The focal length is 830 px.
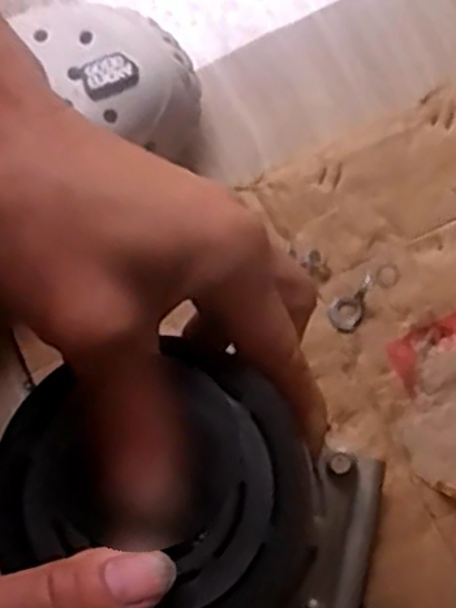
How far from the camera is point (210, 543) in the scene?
256 millimetres

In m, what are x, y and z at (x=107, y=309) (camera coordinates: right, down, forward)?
(-0.034, 0.002, 0.242)

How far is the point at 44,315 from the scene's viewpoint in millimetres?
245

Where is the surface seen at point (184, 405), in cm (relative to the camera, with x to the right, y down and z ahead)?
(-1.3, 3.2, 26.0)

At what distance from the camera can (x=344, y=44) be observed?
0.54m

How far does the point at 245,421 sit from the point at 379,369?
21.4 centimetres

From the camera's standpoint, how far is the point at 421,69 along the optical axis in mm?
514

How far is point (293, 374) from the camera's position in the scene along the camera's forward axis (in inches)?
10.71

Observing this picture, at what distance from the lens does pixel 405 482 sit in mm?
441

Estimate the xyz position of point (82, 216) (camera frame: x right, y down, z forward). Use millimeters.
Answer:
(-40, -23, 242)

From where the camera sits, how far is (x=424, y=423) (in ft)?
1.47

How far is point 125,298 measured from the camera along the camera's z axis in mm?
243

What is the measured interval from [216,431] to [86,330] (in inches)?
2.04

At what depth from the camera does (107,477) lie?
26.0 centimetres
